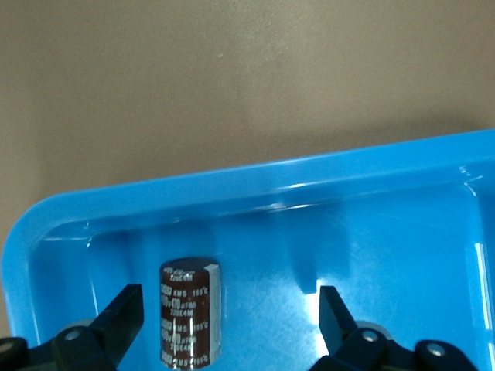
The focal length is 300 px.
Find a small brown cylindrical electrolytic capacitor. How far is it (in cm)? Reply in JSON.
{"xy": [189, 280], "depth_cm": 13.6}
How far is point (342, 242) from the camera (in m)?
0.16
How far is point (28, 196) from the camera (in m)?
0.17
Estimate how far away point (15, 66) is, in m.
0.16
